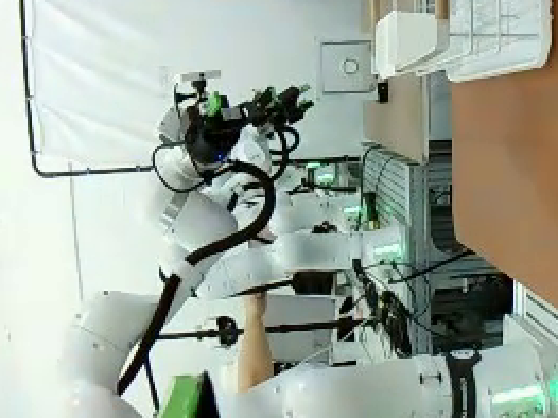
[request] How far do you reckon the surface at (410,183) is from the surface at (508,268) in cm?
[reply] 120 centimeters.
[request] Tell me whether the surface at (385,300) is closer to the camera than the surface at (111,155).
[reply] Yep.
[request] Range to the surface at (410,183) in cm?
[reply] 218 centimeters.
